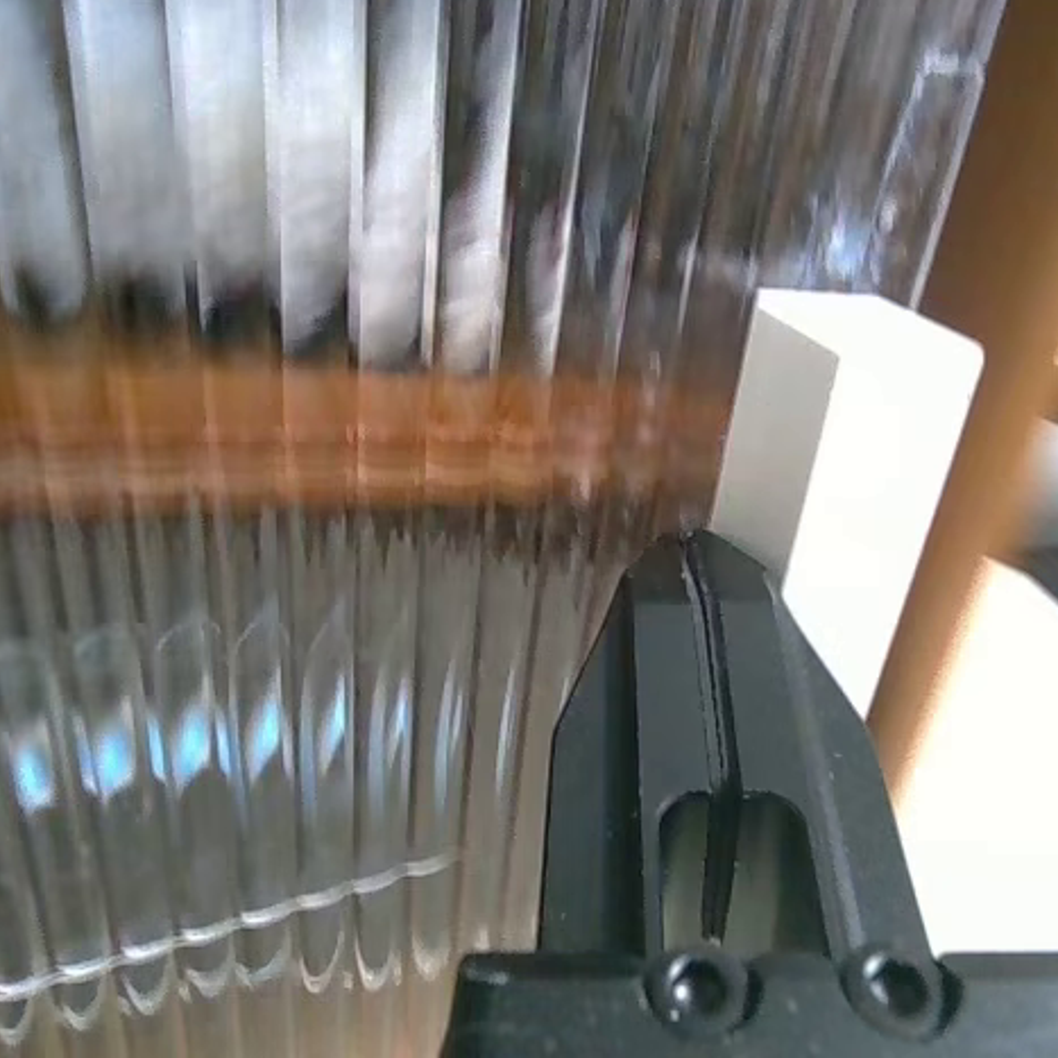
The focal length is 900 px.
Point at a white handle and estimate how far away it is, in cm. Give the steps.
Position in the image: (841, 481)
Edges: (723, 456), (929, 525)
Apparent span = √((929 − 723)² + (525 − 456)²) = 217 px
True span ≈ 2.3 cm
Depth = focal length × true span / apparent span = 900 × 2.3 / 217 = 9.5 cm
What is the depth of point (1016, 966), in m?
0.069
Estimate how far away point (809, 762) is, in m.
0.073
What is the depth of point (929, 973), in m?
0.068
